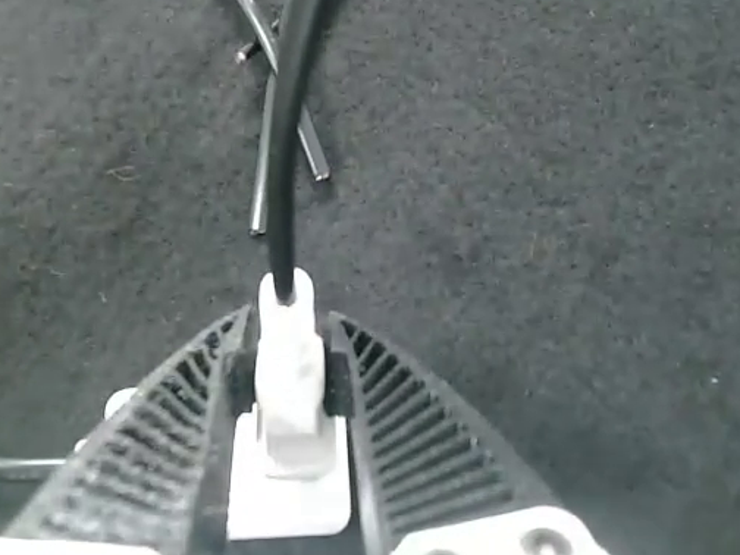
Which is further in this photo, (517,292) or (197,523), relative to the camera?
(517,292)

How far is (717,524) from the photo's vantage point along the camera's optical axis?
0.144 metres

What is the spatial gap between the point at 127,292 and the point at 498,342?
89 mm

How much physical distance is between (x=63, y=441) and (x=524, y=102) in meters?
0.139

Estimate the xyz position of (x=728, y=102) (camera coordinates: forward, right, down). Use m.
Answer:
(0.172, 0.091, -0.045)

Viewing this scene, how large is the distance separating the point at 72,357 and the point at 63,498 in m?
0.078

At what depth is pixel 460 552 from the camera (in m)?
0.078

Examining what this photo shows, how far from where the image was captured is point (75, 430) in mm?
151

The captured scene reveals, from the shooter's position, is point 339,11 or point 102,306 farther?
point 339,11

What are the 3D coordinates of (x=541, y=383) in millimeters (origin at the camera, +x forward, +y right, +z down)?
(153, 38, 24)

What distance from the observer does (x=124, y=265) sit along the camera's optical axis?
0.162 meters

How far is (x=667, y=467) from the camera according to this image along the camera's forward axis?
0.148m

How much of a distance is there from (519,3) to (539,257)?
74 mm

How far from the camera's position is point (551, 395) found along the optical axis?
15.3 centimetres

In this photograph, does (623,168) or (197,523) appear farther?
(623,168)

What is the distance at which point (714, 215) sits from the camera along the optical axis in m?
0.163

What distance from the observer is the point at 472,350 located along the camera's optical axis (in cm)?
15.6
